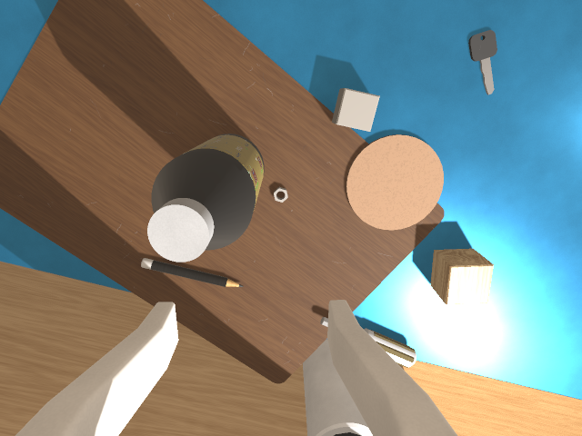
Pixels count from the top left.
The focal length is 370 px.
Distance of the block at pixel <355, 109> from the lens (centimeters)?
~31.3 cm
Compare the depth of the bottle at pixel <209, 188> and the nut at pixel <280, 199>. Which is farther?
the nut
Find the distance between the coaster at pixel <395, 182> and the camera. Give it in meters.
~0.361 m
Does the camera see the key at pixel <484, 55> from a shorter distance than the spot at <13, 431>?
yes
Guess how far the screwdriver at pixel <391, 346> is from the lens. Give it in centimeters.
~40.1 cm
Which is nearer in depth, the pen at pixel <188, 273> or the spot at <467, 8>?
the spot at <467, 8>
